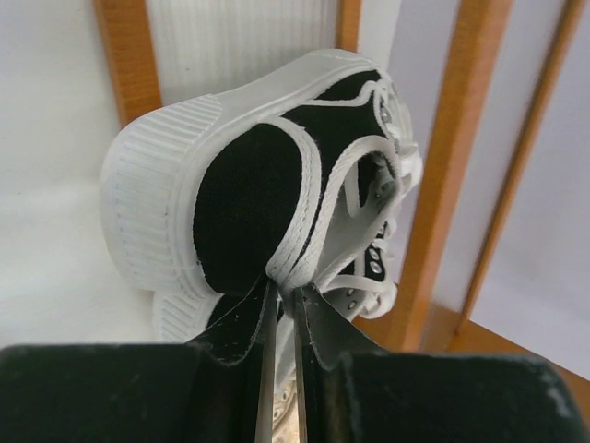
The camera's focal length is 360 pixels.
depth of the spot at 324,85 approx. 17.8 cm
depth of the spot at 560,203 approx. 28.4 cm
depth of the spot at 156,236 approx. 12.7 cm
depth of the spot at 56,323 approx. 19.9 cm
depth of the spot at 277,148 approx. 12.6 cm
depth of the spot at 191,238 approx. 12.7 cm
Length of the straight line joining the spot at 191,238 and the spot at 324,85? approx. 10.3 cm
